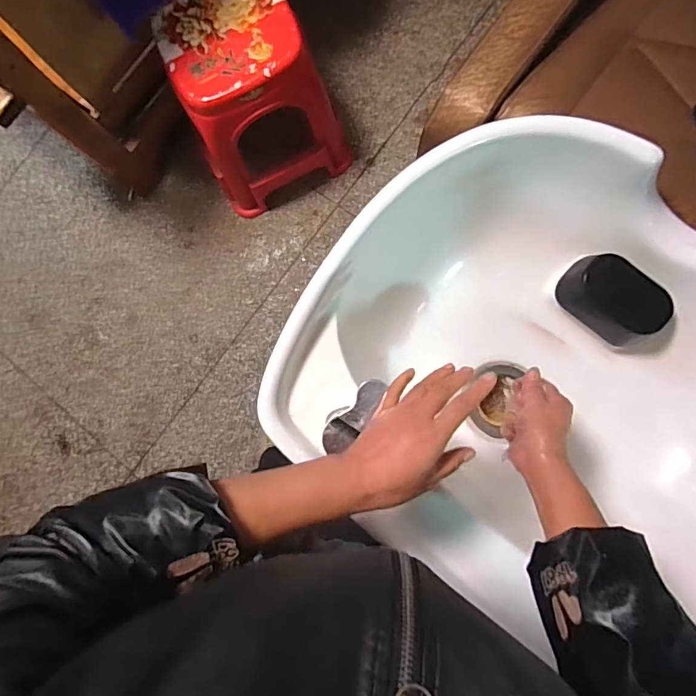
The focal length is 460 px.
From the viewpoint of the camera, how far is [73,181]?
4.474ft

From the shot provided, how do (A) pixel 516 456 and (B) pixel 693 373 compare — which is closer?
(A) pixel 516 456

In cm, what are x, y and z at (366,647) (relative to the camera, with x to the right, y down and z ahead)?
(0.8, 14.1, 23.6)

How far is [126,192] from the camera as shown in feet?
4.257

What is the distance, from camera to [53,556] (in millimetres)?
269

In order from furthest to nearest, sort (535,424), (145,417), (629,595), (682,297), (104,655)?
(145,417)
(682,297)
(535,424)
(629,595)
(104,655)

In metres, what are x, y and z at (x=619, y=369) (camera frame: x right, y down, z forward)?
(0.358, 0.025, 0.648)

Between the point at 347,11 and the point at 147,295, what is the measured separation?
1025 millimetres

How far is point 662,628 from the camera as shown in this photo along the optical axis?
1.174ft

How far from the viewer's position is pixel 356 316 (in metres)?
0.604

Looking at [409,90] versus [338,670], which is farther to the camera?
[409,90]

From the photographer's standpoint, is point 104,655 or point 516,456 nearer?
point 104,655

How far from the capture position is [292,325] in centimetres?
52.5

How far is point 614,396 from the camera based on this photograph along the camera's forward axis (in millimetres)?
646

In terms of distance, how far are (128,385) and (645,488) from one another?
1.219m

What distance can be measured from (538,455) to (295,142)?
117.0cm

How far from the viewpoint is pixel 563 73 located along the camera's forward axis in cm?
63.0

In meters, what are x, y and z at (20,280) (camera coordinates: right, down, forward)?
(-1.008, -0.209, 1.350)

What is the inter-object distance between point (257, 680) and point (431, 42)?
156.9 cm

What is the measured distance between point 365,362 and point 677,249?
1.306 ft

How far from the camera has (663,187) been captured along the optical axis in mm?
617

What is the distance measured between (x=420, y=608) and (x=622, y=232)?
1.763 ft

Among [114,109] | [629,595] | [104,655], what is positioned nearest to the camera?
[104,655]
